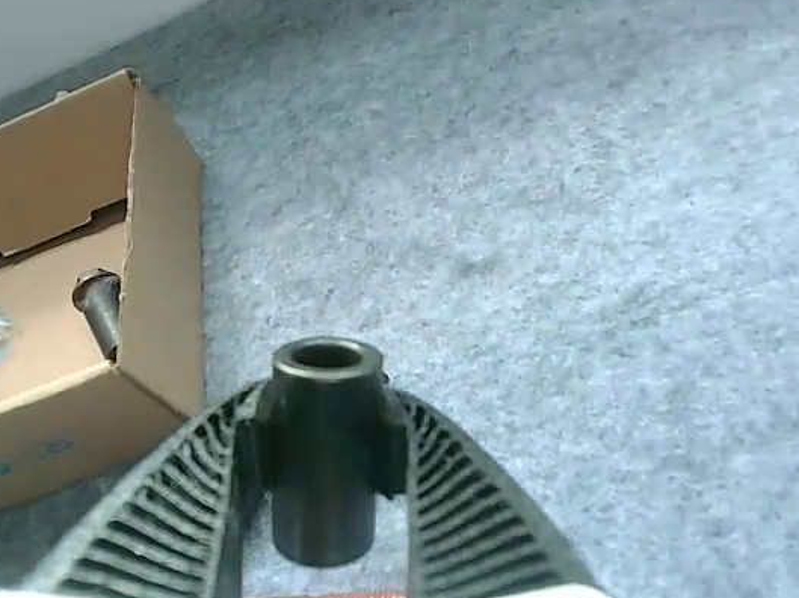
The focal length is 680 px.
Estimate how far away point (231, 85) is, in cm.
35.5
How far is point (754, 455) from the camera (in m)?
0.170
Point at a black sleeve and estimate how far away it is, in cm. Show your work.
Pixel: (319, 443)
Edges: (321, 338), (346, 564)
Size in pixels = √((346 − 321)² + (564 − 338)²) = 227 px
Actual size ≈ 3.7 cm
Depth = focal length × actual size ÷ size in pixels = 680 × 3.7 ÷ 227 = 11.1 cm
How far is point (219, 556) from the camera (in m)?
0.081
